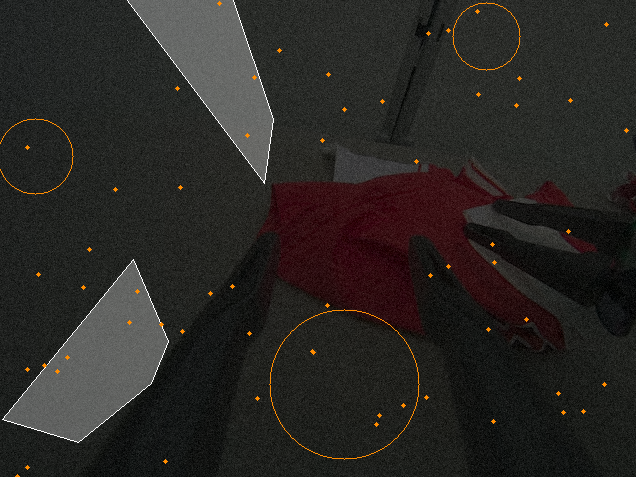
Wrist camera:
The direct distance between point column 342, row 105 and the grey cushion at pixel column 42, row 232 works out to 26.1 inches.
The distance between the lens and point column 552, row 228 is 8.4 inches.
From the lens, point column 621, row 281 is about 5.6 inches away.
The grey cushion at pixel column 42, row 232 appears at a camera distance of 9.3 inches.
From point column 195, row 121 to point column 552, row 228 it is 15.7 inches.
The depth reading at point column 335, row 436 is 6.9 inches.
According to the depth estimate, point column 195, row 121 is 16.1 inches from the camera.
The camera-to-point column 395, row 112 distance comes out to 30.6 inches.
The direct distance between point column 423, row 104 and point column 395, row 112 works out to 2.7 inches.
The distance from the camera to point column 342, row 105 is 29.8 inches.
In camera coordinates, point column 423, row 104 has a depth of 30.1 inches.
